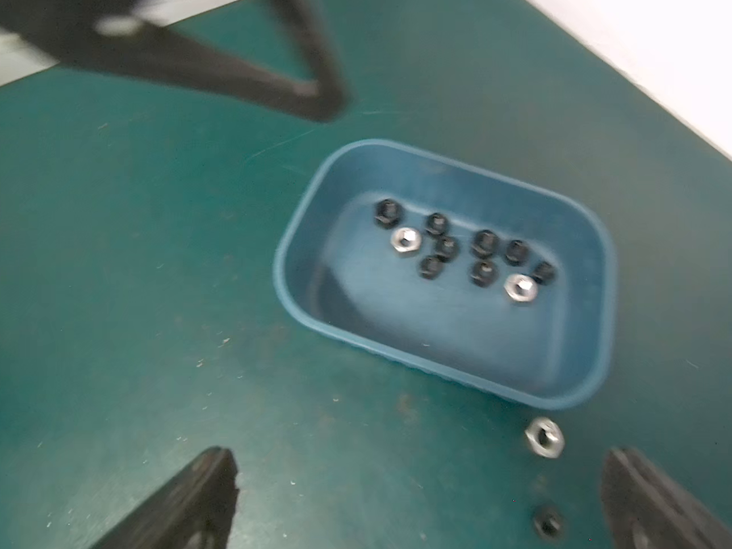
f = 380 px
Operator: In the camera image, which side of the small black nut seen at column 516, row 254, right or left, is the one farther from the gripper?
Robot: right
Operator: If a printed copy of the photo were rotated by 180 degrees once, where would the silver nut seen at column 543, row 431 be, left or right?
Robot: left
Operator: To find the silver nut seen at column 543, row 431 in a copy of this photo rotated 180 degrees, should you look on the right or left?
Robot: left
